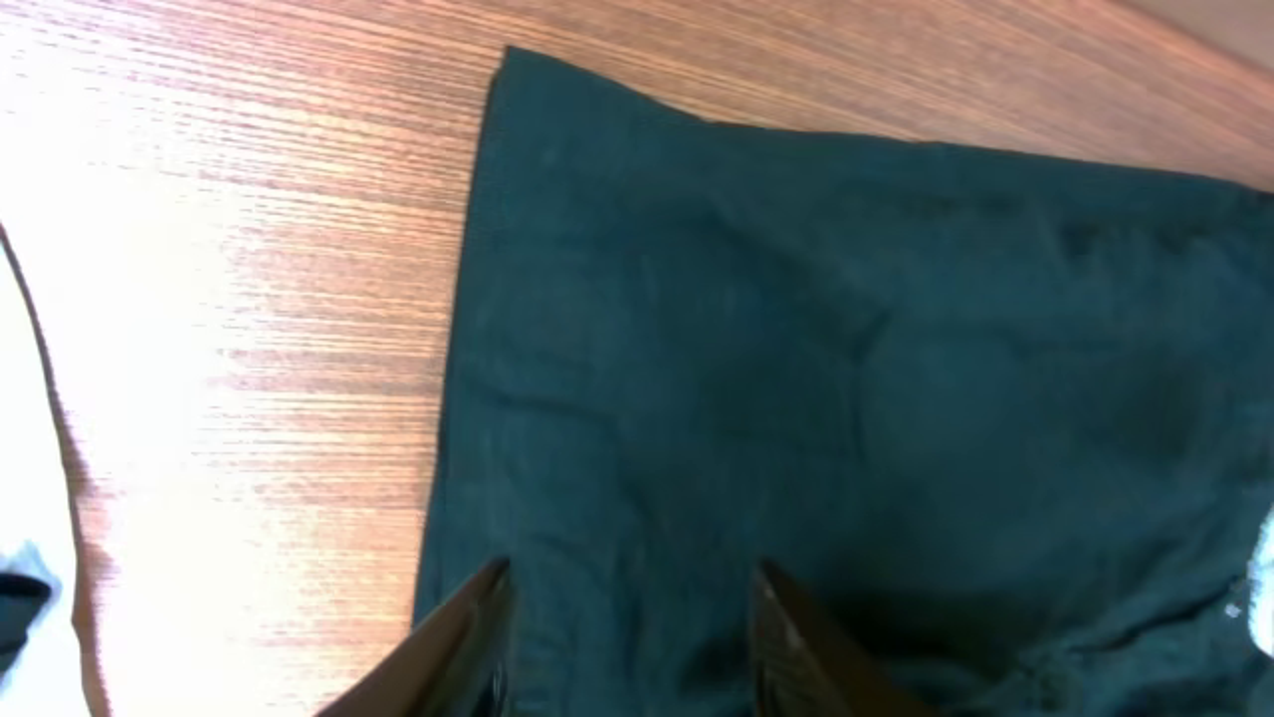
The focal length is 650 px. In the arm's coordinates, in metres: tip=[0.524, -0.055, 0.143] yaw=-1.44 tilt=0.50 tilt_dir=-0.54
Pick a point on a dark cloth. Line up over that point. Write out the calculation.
Dark cloth: at (878, 359)
Spot straight below the gripper: (499, 420)
Offset right in the picture ≈ 0.177 m
Offset up in the picture ≈ 0.021 m
Picture right, in the arm's axes = (cos(yaw), sin(yaw)) = (cos(-1.44), sin(-1.44)) = (0.130, -0.991)
Picture up, in the arm's axes = (-sin(yaw), cos(yaw)) = (0.991, 0.130)
Move = offset right · picture right + offset up · picture up = 0.177 · (0.130, -0.991) + 0.021 · (0.991, 0.130) = (0.044, -0.173) m
Goal = tip + move = (0.524, -0.055) + (0.044, -0.173) = (0.568, -0.228) m
Distance to move = √(0.044² + (-0.173)²) = 0.179 m
Lined up already (within 0.02 m)? 0.179 ≥ 0.02, so no
